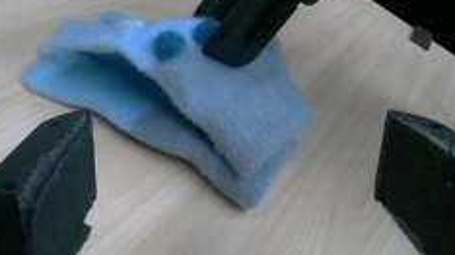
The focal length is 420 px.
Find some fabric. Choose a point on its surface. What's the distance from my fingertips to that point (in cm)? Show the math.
Where the fingertips would meet: pixel (236, 139), depth ≈ 11.4 cm
Fabric: pixel (255, 109), depth ≈ 18.6 cm
Ahead = object depth − fingertip depth = 18.6 − 11.4 = 7.2 cm
Right of the fingertips ≈ 1.5 cm
Down from the fingertips ≈ -0.8 cm
Total distance = √(ahead² + right² + down²) = √(7.2² + 1.5² + (-0.8)²) = 7.4 cm
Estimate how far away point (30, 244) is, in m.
0.065
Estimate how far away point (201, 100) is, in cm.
17.8
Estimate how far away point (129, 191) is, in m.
0.176
